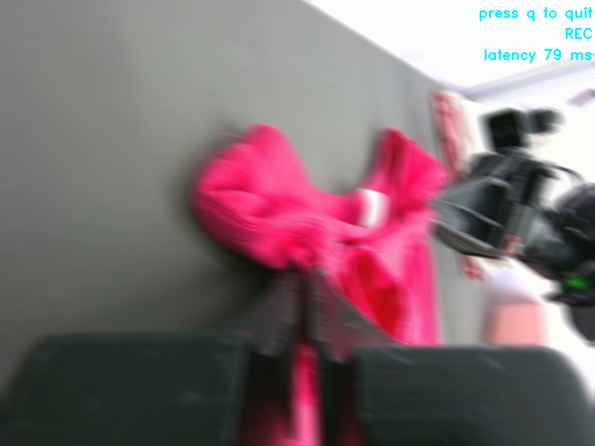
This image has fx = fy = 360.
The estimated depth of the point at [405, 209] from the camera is 9.7 in.
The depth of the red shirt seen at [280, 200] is 5.3 in.
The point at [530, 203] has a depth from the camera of 12.6 in.
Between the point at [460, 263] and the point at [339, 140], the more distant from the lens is the point at [460, 263].
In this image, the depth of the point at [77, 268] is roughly 3.4 in.
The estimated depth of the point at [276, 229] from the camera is 4.9 in.
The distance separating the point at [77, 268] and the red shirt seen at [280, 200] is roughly 2.7 in.
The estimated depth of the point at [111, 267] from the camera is 3.7 in.
